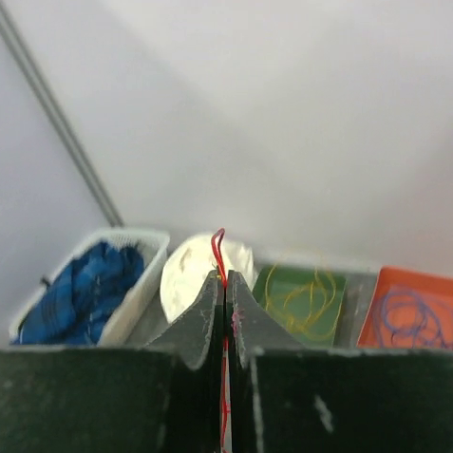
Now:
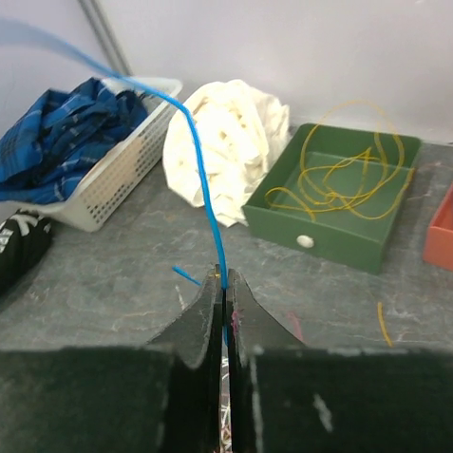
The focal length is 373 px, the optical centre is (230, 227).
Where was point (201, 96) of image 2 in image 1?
[185, 247]
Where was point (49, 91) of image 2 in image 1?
[72, 260]
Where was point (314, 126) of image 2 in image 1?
[273, 267]
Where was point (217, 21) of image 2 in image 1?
[194, 193]
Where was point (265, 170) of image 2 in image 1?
hidden
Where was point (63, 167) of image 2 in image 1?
[89, 320]
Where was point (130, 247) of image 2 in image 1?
hidden
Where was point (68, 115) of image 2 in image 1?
[93, 279]
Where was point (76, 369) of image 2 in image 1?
on the gripper
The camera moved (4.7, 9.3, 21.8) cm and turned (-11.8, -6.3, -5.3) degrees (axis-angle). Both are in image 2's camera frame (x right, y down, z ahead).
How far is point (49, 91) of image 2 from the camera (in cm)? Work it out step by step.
In image 1: (72, 260)
Lens distortion: small
Without the rotation = (72, 260) rotated by (11.8, 6.3, 5.3) degrees = (119, 171)
Shift in y = 171 - 91 = 80 px
Pixels from centre = 171 - 227 = -56 px
Depth = (focal length * move down - pixels from centre * move ahead) / shift = (373 * 9.3 - (-56) * 21.8) / 80 = (3468.9 - (-1220.8)) / 80 = 4689.7 / 80 = 58.6 cm
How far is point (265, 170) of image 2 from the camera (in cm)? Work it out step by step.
In image 1: hidden, so can't triangulate
Estimated depth ≈ 56.0 cm
